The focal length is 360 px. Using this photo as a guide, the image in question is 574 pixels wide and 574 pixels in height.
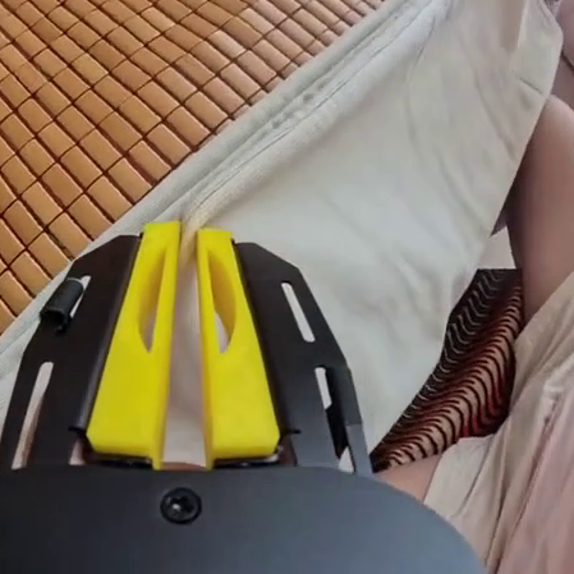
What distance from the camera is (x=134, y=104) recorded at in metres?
0.283

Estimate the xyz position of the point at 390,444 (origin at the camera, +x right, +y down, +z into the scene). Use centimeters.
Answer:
(11.8, 17.1, 37.9)

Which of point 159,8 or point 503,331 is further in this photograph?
point 503,331

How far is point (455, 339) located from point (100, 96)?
0.489 meters

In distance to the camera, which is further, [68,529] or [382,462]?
[382,462]

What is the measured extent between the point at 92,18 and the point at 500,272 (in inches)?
23.55

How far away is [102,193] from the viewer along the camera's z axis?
27.5 cm

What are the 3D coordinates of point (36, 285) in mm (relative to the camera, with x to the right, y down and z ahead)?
(-214, 6, 260)

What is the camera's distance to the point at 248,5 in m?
0.319

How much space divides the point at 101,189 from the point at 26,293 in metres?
0.117

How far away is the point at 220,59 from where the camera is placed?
0.306 meters

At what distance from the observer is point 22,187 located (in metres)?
0.255

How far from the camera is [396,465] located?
0.364m

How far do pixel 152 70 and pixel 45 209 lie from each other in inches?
6.80

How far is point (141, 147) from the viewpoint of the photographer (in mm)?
284

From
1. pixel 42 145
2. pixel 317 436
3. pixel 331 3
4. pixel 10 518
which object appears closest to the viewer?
pixel 10 518

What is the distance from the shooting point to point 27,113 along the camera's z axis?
0.255 m

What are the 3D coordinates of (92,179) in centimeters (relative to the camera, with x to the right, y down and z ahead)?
(-17.0, -9.2, 27.3)

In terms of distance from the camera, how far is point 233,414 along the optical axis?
0.232 ft

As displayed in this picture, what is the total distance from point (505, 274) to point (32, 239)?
0.558 m

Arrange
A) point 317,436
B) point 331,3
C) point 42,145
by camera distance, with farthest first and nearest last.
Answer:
point 331,3
point 42,145
point 317,436

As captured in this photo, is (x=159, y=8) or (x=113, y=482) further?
(x=159, y=8)

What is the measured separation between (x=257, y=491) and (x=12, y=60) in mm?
431
